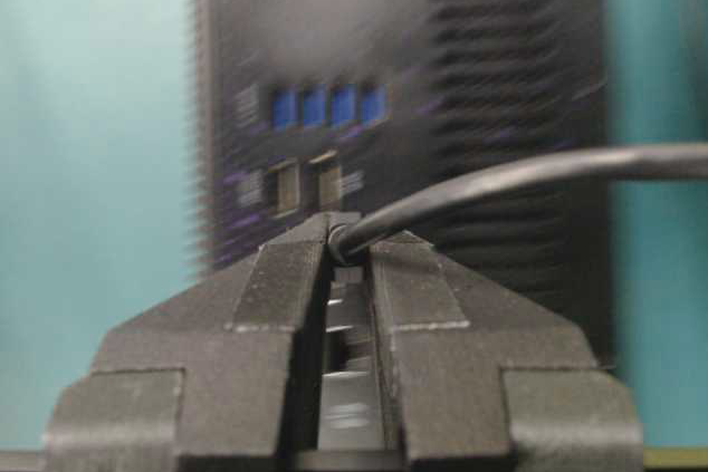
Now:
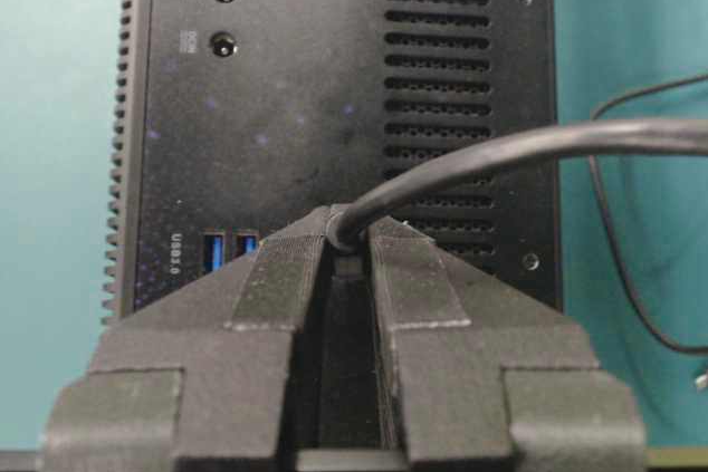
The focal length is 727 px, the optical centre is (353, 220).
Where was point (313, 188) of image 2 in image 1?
[364, 60]
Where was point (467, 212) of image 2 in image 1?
[512, 70]
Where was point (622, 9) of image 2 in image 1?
out of view
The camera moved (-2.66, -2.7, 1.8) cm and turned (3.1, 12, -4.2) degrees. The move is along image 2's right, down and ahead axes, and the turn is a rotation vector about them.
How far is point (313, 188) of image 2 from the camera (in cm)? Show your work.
Same point in image 1: (364, 60)
Lens distortion: small
With the camera's turn undone = (364, 60) rotated by (-3.1, -12, 4.2) degrees = (221, 94)
Parallax in y = 94 - 188 = -94 px
Pixels from centre = 94 - 220 = -126 px
Depth = (focal length * move down - pixels from centre * move ahead) / parallax = (727 * (-2.7) - (-126) * 1.8) / (-94) = (-1962.9 - (-226.8)) / (-94) = -1736.1 / (-94) = 18.5 cm
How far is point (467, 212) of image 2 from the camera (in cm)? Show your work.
Same point in image 1: (512, 70)
Lens distortion: small
With the camera's turn undone = (512, 70) rotated by (-3.1, -12, 4.2) degrees = (365, 120)
Parallax in x = 365 - 467 = -102 px
Pixels from centre = 365 - 353 = 12 px
Depth = (focal length * move right - pixels from centre * move ahead) / parallax = (727 * (-2.66) - 12 * 1.8) / (-102) = (-1933.82 - 21.6) / (-102) = -1955.42 / (-102) = 19.2 cm
